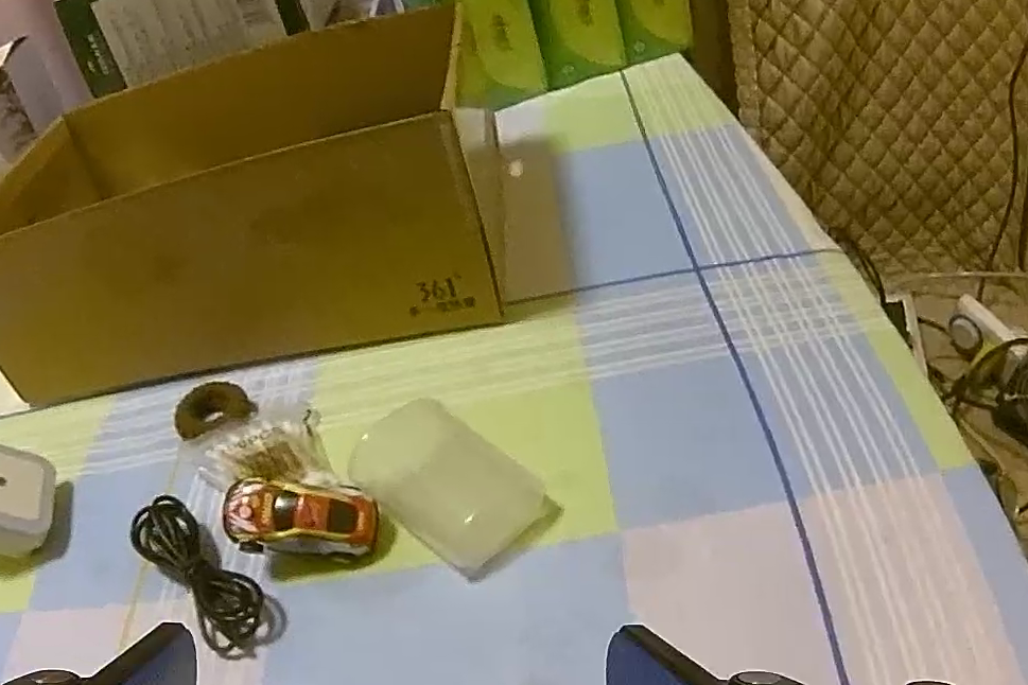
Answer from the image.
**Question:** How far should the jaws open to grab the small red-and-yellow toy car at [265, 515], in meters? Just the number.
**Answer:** 0.029

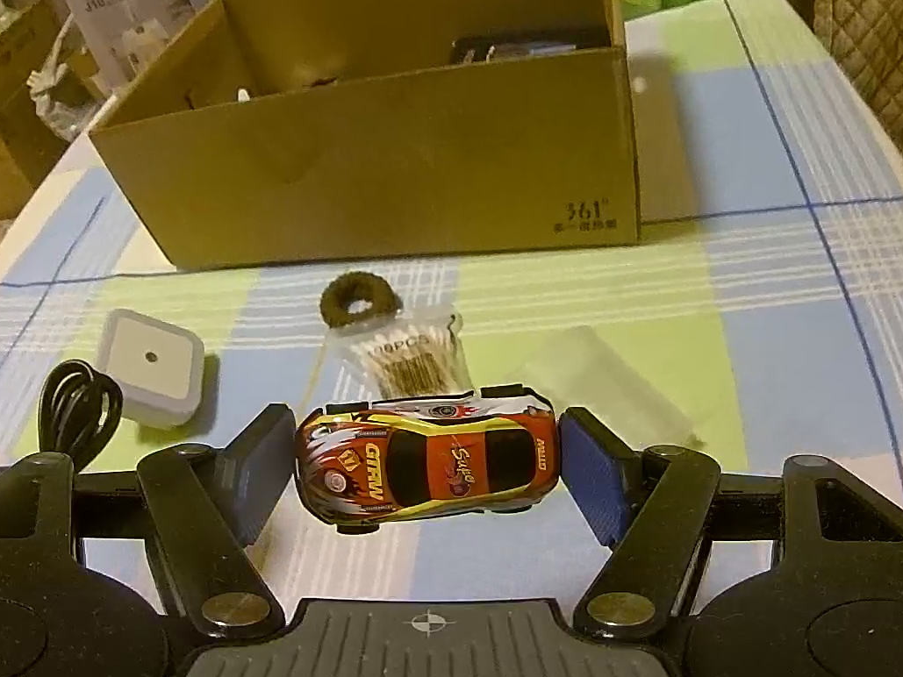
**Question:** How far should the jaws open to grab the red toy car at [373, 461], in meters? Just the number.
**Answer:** 0.024

